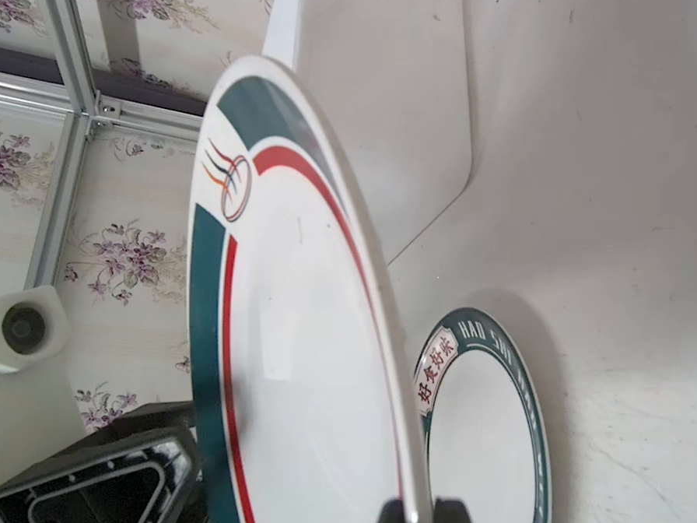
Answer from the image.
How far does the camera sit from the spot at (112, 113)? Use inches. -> Roughly 33.6 in from the viewpoint.
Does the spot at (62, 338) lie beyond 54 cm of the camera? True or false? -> False
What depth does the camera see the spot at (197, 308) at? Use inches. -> 9.2 in from the camera.
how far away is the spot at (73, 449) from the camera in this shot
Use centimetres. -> About 23.8 cm from the camera.
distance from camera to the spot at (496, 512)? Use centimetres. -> 30.7 cm or so.
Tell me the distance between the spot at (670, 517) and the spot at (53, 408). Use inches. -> roughly 10.7 in
